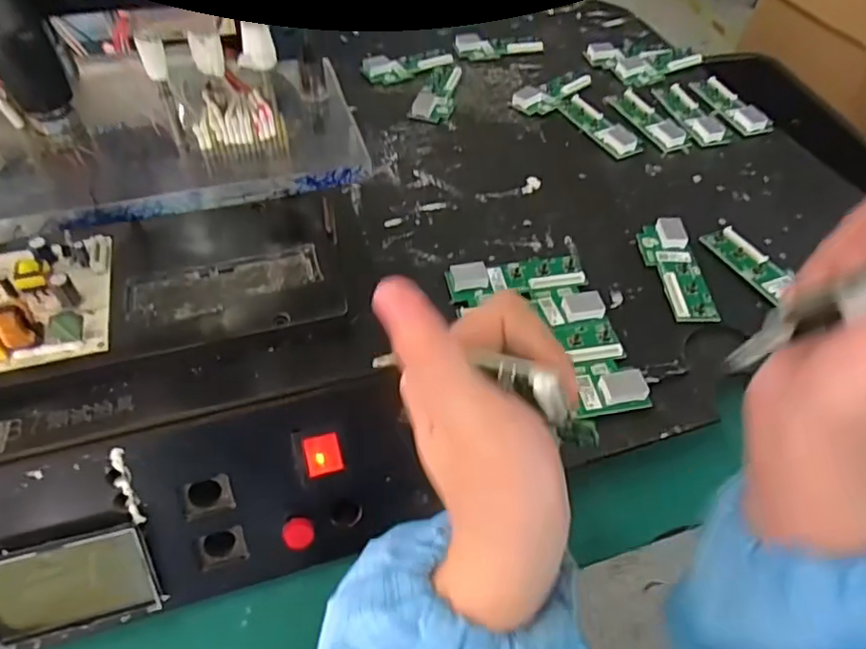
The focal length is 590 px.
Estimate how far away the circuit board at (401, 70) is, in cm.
62.8
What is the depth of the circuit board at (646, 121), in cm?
58.4
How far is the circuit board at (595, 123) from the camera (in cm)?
57.2
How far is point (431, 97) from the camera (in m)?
0.594
